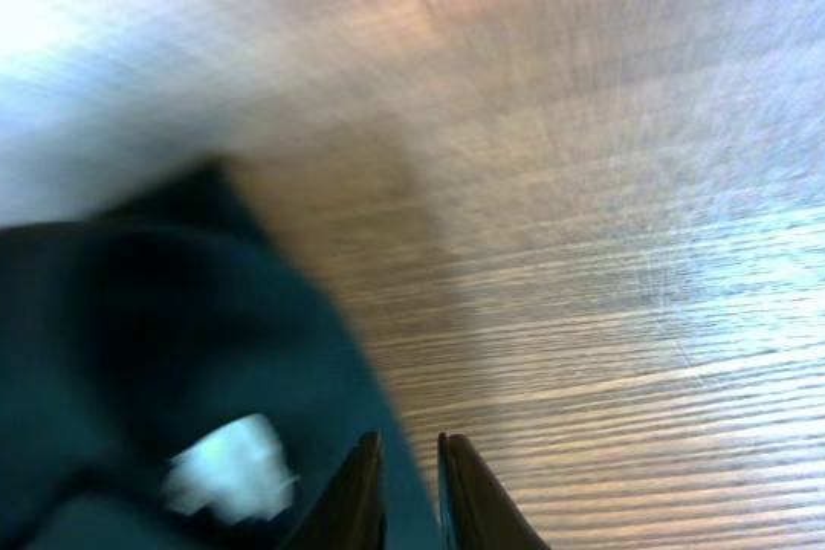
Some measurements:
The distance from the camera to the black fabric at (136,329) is 0.15 m.
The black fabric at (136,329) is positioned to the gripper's left.
